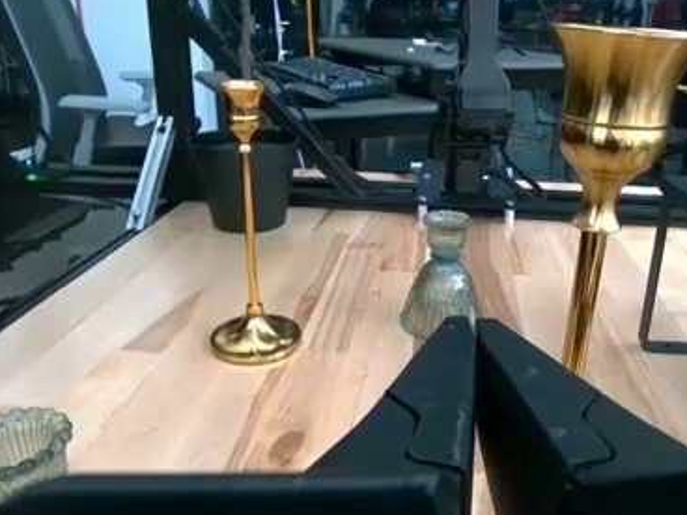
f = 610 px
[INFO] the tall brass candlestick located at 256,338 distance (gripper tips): 14.6 inches
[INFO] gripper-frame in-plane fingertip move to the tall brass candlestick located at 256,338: left: 5.4 inches, down: 6.8 inches
